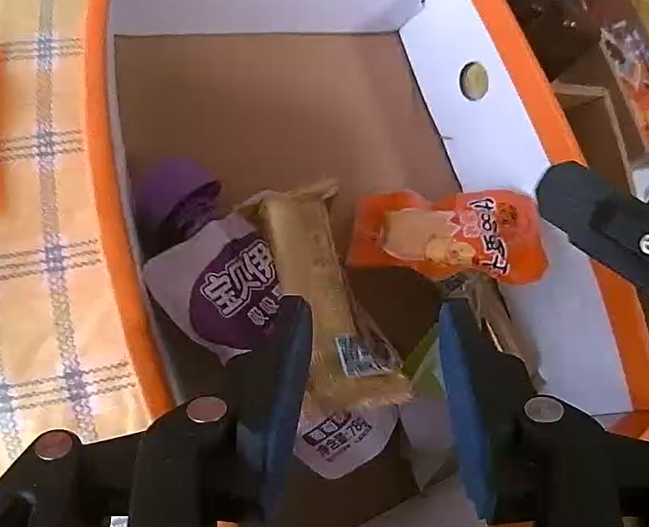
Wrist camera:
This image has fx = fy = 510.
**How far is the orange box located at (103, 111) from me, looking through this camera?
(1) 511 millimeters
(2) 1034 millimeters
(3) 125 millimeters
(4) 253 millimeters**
(3) 125 millimeters

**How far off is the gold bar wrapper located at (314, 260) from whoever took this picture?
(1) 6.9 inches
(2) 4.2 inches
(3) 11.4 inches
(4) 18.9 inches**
(1) 6.9 inches

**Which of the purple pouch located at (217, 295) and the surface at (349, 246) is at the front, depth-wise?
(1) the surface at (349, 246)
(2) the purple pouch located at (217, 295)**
(2) the purple pouch located at (217, 295)

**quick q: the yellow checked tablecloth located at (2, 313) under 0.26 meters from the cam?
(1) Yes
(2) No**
(1) Yes

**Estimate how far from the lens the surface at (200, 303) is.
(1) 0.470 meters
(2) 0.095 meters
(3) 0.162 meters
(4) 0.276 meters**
(3) 0.162 meters

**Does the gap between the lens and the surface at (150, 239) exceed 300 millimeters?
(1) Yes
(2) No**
(2) No

